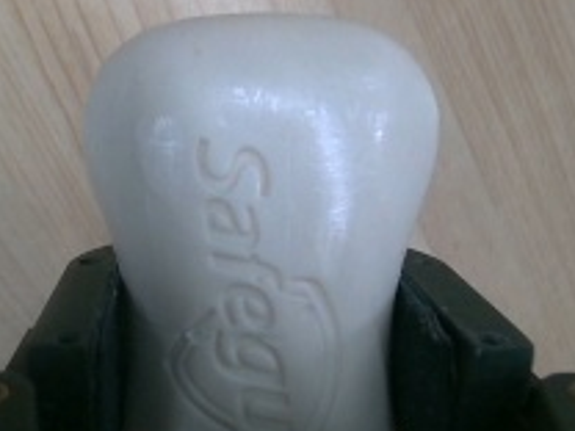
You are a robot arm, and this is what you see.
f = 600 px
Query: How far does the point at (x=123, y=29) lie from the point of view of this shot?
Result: 0.138 m
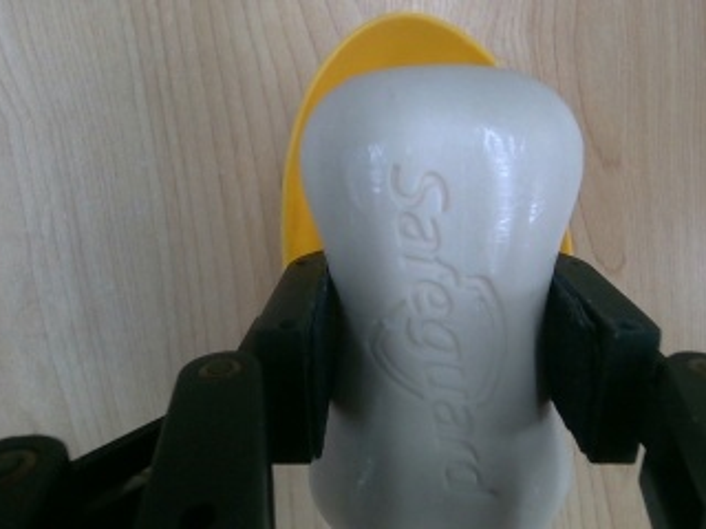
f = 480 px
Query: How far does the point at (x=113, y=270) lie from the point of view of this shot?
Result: 0.173 m
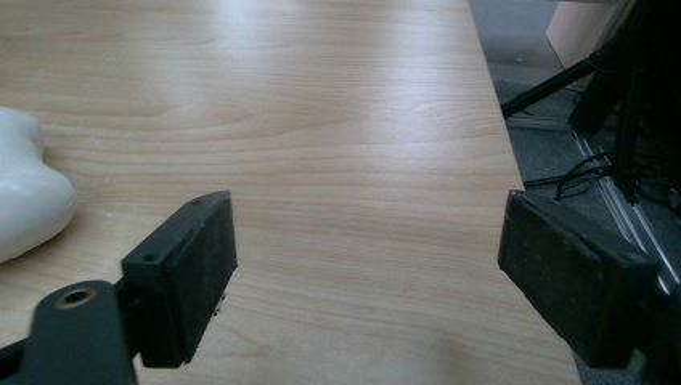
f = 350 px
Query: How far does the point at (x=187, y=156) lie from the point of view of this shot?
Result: 0.182 m
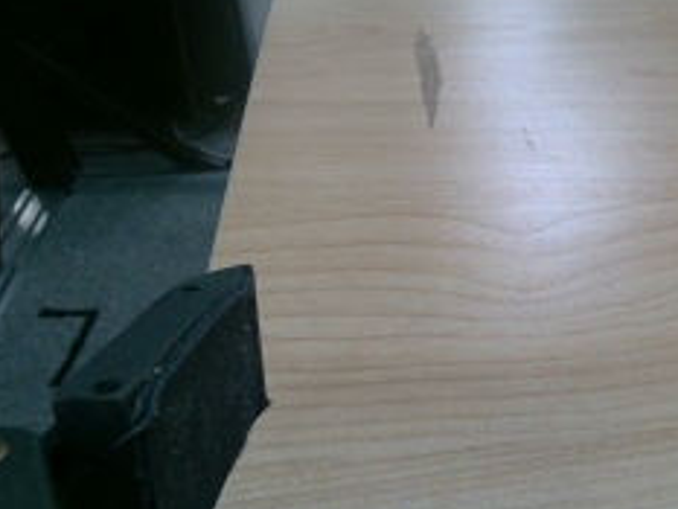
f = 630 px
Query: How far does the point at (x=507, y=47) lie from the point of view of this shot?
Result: 0.299 m
